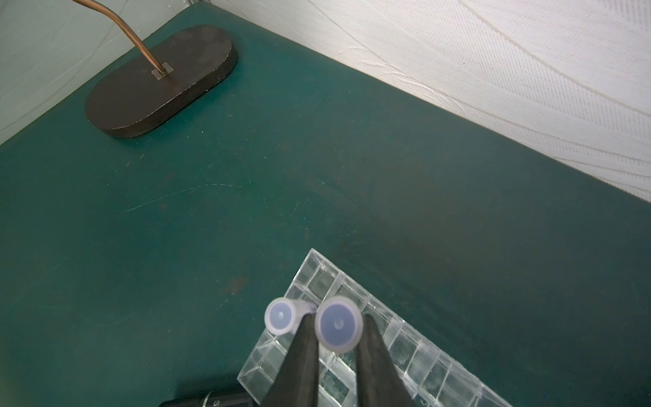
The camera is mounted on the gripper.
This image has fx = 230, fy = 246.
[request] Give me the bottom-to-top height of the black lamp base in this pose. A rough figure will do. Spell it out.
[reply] Two centimetres
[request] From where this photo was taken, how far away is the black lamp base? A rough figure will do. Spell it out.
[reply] Thirty-one centimetres
